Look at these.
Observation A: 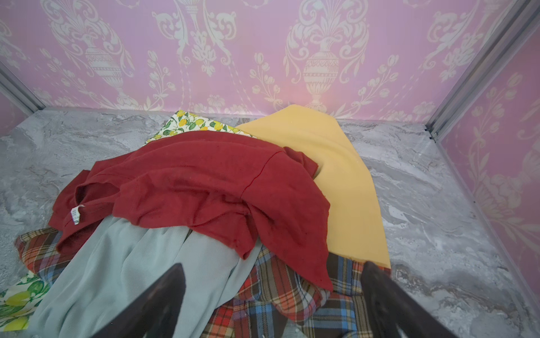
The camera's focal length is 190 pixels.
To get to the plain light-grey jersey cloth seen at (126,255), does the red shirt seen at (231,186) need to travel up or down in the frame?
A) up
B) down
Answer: B
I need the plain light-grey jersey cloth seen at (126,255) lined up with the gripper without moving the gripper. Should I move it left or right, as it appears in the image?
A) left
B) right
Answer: B
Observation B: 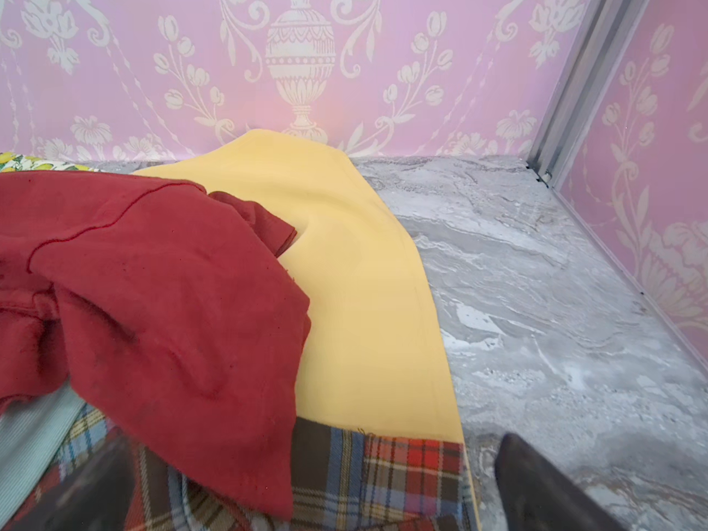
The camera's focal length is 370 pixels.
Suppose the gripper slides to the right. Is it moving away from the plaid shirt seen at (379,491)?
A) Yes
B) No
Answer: B
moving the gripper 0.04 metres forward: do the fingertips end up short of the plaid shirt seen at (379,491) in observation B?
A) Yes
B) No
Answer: A
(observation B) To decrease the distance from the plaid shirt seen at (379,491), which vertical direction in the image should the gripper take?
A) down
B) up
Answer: A
